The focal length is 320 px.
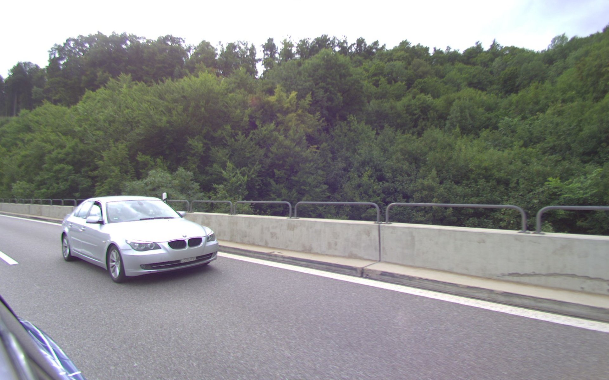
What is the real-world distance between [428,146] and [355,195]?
13.4 m

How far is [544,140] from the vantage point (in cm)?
3693

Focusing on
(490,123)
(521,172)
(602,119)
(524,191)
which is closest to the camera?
(524,191)

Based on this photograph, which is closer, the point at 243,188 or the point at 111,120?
the point at 243,188

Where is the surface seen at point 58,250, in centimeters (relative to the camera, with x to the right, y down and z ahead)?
(-580, 144, 761)

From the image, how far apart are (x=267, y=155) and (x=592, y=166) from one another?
27.6 m

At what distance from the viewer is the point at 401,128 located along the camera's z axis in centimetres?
5508

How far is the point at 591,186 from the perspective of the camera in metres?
23.4

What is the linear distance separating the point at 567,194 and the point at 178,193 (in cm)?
2946

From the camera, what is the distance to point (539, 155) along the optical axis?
33.1m

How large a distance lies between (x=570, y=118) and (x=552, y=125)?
417 inches

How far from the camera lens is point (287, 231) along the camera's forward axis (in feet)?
24.9

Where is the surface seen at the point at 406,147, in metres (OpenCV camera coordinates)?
(11.86, -4.52, 35.07)

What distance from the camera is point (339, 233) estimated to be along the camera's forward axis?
6608 mm

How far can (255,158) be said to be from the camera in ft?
104

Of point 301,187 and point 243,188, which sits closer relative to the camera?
point 243,188

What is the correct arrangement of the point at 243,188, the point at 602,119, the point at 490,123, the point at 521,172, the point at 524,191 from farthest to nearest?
the point at 490,123
the point at 602,119
the point at 521,172
the point at 524,191
the point at 243,188

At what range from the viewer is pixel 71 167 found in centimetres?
2906

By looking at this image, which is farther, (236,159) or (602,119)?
(602,119)

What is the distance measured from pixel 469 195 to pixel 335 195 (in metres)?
12.9

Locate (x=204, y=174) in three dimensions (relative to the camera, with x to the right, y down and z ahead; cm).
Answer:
(-951, -142, 3142)

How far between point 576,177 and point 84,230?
37127mm

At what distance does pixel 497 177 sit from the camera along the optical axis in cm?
2755
